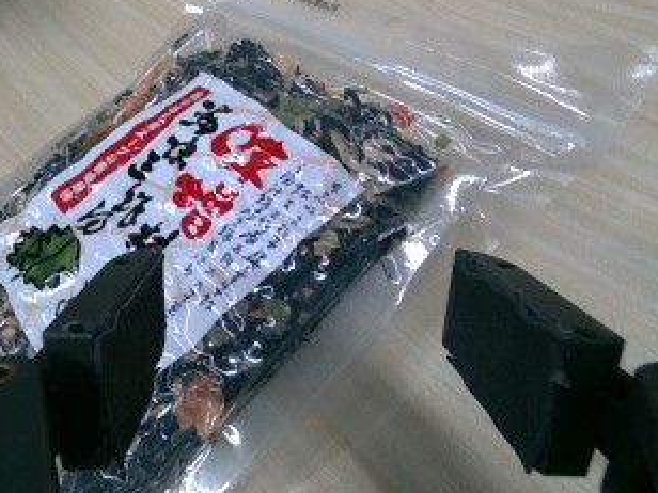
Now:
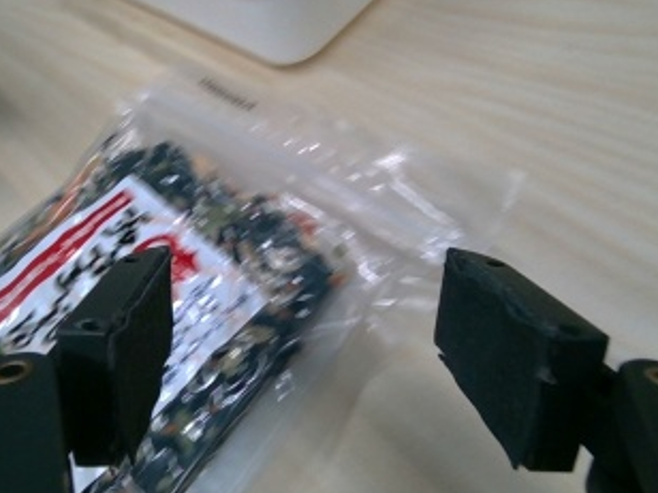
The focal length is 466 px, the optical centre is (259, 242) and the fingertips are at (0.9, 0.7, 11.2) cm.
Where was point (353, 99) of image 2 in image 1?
out of view
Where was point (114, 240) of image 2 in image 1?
[192, 129]
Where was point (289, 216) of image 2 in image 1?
[384, 108]
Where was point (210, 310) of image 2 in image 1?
[300, 197]
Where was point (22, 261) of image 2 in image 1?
[91, 152]
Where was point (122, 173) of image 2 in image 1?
[196, 71]
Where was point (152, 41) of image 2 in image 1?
out of view
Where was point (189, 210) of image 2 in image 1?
[272, 102]
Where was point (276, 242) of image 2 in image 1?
[371, 132]
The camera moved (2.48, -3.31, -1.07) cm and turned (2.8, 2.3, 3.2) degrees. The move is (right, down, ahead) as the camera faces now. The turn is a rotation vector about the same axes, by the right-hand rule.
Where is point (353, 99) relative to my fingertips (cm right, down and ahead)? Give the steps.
Same point in image 1: out of view, so can't triangulate
Depth: about 22.1 cm
Right of the camera = (x - centre x) * depth / focal length = (353 - 259) * 22.1 / 466 = 4.5 cm
Down from the camera = (y - centre y) * depth / focal length = (99 - 242) * 22.1 / 466 = -6.8 cm
Offset = (right, down, depth) - fingertips = (4.5, -6.8, 22.1) - (0.9, 0.7, 11.2) = (3.6, -7.5, 10.9) cm
Is that point where the fingertips would close? no
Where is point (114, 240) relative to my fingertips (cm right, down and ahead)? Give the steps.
Same point in image 1: (192, 129)
Lens distortion: small
With the camera's turn undone = (192, 129) rotated by (-2.8, -2.3, -3.2) degrees = (168, 157)
Parallax in y = 157 - 240 = -83 px
Pixels from centre = 157 - 242 = -85 px
Depth = (focal length * move down - pixels from centre * move ahead) / parallax = (466 * (-3.31) - (-85) * (-1.07)) / (-83) = (-1542.46 - 90.95) / (-83) = -1633.41 / (-83) = 19.7 cm
Right of the camera = (x - centre x) * depth / focal length = (114 - 259) * 19.7 / 466 = -6.1 cm
Down from the camera = (y - centre y) * depth / focal length = (240 - 242) * 19.7 / 466 = -0.1 cm
Offset = (right, down, depth) - fingertips = (-6.1, -0.1, 19.7) - (0.9, 0.7, 11.2) = (-7.0, -0.8, 8.5) cm
Is that point where the fingertips would close? no
